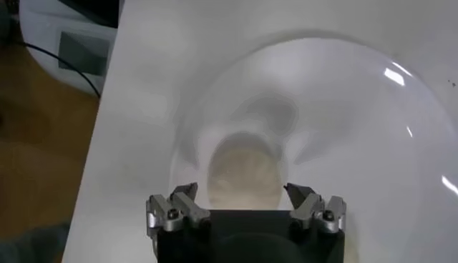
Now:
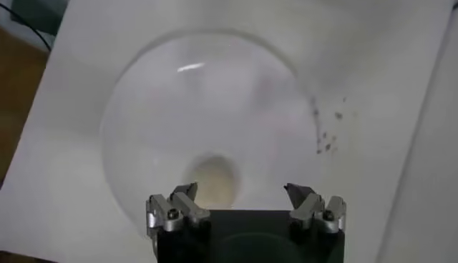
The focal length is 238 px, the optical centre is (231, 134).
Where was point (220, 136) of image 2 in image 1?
[319, 174]
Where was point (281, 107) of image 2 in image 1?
[400, 125]
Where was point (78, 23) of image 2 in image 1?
[130, 55]
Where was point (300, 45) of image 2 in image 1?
[411, 38]
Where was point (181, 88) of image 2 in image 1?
[263, 118]
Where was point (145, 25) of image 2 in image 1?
[208, 44]
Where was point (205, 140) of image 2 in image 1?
[300, 182]
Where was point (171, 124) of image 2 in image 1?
[254, 166]
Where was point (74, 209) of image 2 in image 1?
out of view
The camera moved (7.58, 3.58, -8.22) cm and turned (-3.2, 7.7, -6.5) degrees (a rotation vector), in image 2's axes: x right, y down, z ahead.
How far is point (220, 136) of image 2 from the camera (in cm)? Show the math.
Match in image 1: (319, 174)
Lens distortion: small
With the camera's turn undone = (319, 174) rotated by (3.2, -7.7, 6.5) degrees = (280, 167)
Disparity in x = 280 − 220 = 60 px
Pixels from centre = 280 − 231 = 49 px
Depth = (focal length × move right − pixels from centre × move ahead) / disparity = (238 × 7.58 − 49 × (-8.22)) / 60 = (1804.04 − (-402.78)) / 60 = 2206.82 / 60 = 36.8 cm
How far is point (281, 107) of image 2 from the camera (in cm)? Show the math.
Match in image 1: (400, 125)
Lens distortion: small
With the camera's turn undone = (400, 125) rotated by (3.2, -7.7, 6.5) degrees = (357, 129)
Disparity in x = 357 − 281 = 76 px
Pixels from centre = 357 − 231 = 126 px
Depth = (focal length × move right − pixels from centre × move ahead) / disparity = (238 × 7.58 − 126 × (-8.22)) / 76 = (1804.04 − (-1035.72)) / 76 = 2839.76 / 76 = 37.4 cm
